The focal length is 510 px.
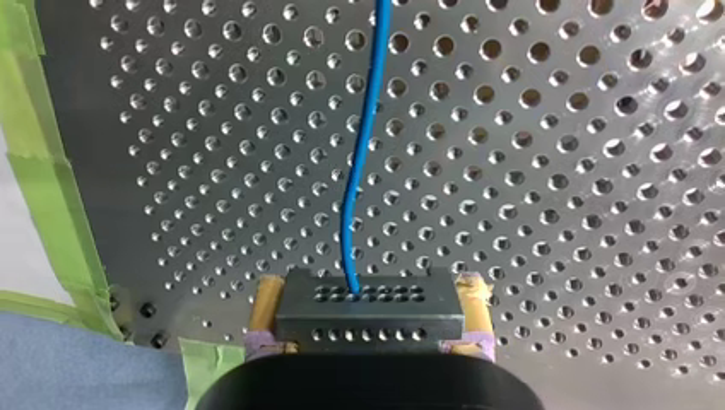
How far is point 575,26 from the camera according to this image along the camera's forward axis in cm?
21.2

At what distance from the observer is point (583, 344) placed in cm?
29.8

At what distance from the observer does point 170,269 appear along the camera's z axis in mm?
341

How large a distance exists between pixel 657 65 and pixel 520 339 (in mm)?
167

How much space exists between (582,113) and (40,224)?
13.25 inches

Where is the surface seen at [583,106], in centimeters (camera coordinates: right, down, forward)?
(9.7, -5.0, 22.9)

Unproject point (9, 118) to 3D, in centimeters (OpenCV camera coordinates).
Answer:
(-20.5, -5.8, 29.8)

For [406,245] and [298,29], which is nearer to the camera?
[298,29]

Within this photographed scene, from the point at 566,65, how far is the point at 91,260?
0.318 meters

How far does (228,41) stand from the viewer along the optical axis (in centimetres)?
24.8

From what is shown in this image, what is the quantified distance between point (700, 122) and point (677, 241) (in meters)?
0.062

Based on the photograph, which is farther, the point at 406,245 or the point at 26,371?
the point at 26,371

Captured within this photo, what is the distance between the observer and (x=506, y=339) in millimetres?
311

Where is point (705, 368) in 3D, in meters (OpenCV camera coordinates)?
(0.191, 0.083, 0.289)

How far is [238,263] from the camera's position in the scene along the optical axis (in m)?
0.327

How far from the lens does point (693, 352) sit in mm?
285

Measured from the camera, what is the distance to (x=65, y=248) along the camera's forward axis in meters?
0.352

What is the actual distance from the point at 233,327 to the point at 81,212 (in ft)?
0.404

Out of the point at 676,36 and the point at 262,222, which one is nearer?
the point at 676,36

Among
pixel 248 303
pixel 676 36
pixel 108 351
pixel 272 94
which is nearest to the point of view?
pixel 676 36

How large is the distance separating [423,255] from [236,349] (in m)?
0.165

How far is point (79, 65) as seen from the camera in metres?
0.272

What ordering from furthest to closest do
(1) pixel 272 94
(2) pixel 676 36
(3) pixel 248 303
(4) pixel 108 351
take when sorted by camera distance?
(4) pixel 108 351 → (3) pixel 248 303 → (1) pixel 272 94 → (2) pixel 676 36
